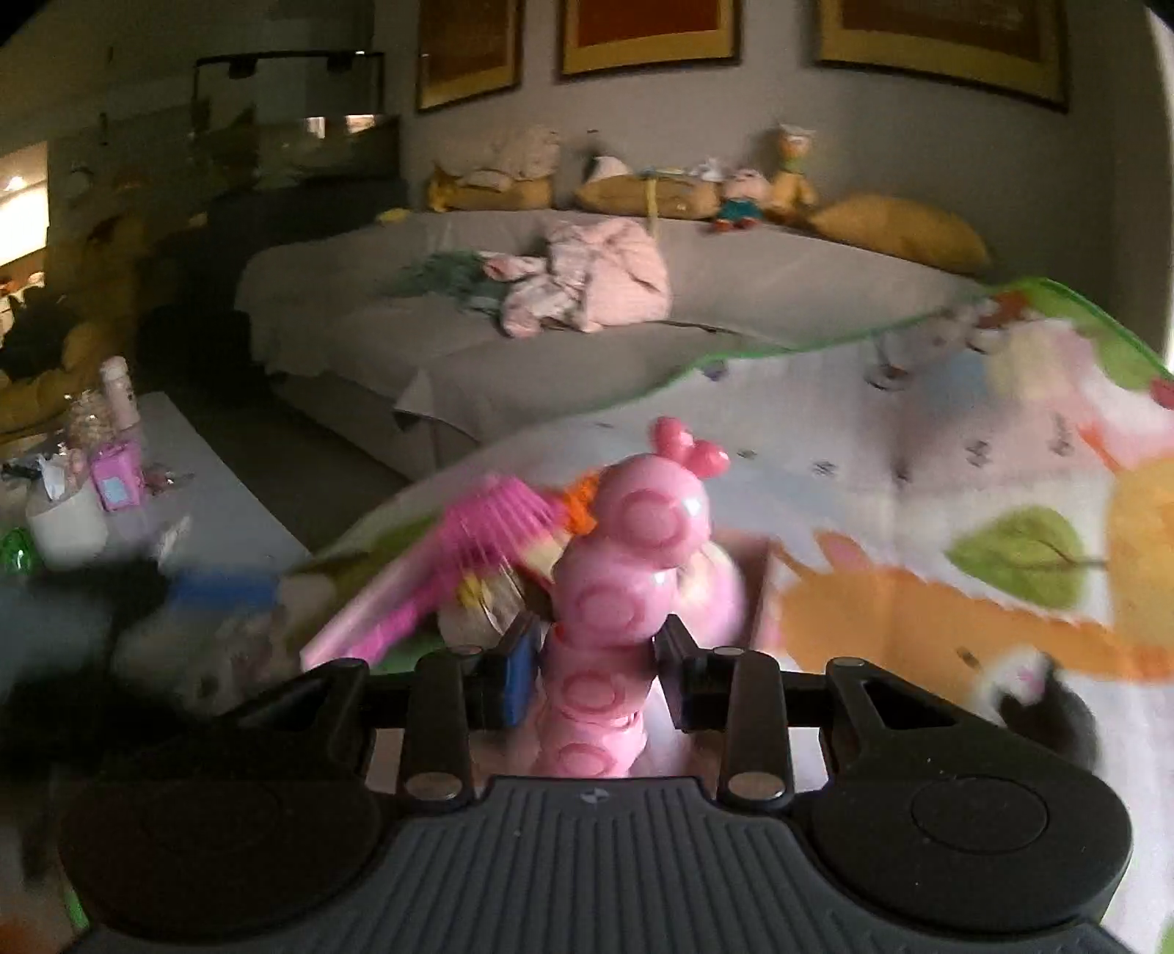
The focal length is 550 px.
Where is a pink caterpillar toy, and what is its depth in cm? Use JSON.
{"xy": [617, 574], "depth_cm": 11.7}
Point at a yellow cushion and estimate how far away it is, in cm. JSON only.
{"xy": [878, 223], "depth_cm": 96.5}
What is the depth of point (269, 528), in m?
0.615
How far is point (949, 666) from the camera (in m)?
0.303
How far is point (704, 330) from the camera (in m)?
1.216
